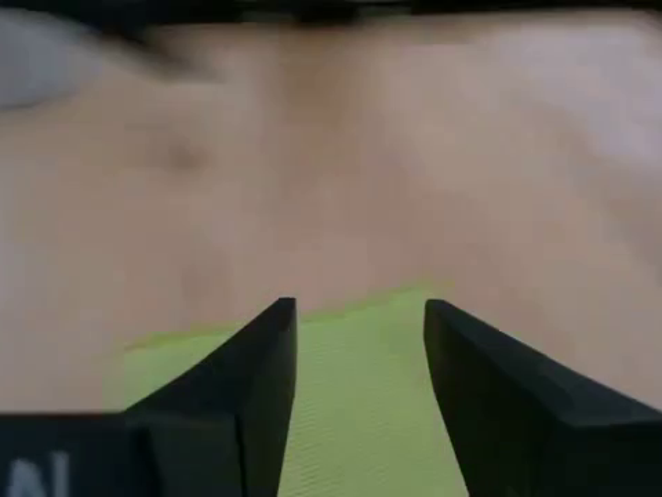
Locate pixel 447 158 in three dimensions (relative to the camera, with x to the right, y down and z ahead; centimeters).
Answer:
(8.0, -6.2, 30.9)

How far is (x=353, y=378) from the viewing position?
0.20 m

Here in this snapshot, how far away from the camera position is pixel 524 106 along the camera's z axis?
0.36 meters

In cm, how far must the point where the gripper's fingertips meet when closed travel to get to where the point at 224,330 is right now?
11.6

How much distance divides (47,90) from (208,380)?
34.8 centimetres

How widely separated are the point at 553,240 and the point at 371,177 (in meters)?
0.12

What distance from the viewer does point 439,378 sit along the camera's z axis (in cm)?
9.5

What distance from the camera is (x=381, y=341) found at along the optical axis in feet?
0.69

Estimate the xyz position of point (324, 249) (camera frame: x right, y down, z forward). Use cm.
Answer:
(-0.3, 0.0, 24.6)

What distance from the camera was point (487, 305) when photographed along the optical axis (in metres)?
0.23

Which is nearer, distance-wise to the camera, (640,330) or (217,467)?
(217,467)

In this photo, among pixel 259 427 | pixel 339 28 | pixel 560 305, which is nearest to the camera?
pixel 259 427

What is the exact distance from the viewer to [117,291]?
0.713 ft

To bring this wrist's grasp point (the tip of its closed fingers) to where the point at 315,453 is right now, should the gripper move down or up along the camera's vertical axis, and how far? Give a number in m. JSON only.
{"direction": "down", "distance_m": 0.062}

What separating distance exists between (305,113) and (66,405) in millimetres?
240

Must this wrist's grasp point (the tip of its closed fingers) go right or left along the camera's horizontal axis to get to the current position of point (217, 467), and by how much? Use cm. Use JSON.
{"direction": "left", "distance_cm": 2.2}

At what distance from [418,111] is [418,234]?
0.13 metres

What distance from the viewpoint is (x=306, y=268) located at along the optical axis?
0.24 meters

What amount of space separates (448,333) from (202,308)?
0.503 ft

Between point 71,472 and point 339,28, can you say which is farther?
point 339,28

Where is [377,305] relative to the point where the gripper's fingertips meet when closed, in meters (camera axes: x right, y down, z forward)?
(0.014, 0.010, 0.115)

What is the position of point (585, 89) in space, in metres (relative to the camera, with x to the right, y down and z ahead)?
(0.220, -0.137, 0.388)

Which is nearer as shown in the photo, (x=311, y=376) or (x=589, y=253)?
(x=311, y=376)

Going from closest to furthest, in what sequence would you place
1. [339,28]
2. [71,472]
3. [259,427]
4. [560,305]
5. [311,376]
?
1. [71,472]
2. [259,427]
3. [311,376]
4. [560,305]
5. [339,28]

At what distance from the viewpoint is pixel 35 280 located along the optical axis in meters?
0.22

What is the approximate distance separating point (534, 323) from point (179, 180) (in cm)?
21.5

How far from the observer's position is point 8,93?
0.32m
